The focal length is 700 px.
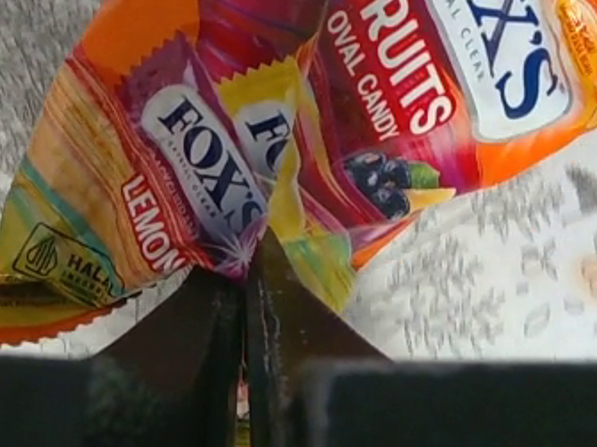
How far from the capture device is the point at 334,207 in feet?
0.43

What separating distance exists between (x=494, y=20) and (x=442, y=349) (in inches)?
5.01

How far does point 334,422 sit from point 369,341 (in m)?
0.20

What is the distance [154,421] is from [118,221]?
0.07 metres

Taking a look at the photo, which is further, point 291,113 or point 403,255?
point 403,255

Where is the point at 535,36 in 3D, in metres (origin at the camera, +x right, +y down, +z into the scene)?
(0.047, -0.037, 0.139)

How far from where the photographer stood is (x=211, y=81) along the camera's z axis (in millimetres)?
105

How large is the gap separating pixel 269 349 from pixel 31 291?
0.160 feet

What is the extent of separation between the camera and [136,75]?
0.11 meters

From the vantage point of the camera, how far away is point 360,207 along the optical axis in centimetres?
13.3

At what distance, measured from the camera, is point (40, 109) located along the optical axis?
0.696 ft

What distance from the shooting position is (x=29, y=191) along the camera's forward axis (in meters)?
0.11

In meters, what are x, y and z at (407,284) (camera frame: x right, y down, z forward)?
(0.034, 0.018, 0.224)

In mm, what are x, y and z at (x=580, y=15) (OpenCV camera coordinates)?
(59, -44, 146)

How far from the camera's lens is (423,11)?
0.12 m

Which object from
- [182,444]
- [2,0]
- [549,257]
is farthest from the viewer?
[549,257]

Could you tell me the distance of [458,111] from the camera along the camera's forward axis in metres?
0.13

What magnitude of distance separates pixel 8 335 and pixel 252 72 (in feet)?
0.19

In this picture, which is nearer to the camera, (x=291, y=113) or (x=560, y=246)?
(x=291, y=113)

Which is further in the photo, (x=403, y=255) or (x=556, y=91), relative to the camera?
(x=403, y=255)

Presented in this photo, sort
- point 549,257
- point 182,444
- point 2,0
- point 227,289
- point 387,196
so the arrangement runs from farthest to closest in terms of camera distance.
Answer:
point 549,257, point 2,0, point 387,196, point 227,289, point 182,444

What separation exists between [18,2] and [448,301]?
16.3cm

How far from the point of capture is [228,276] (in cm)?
11.1
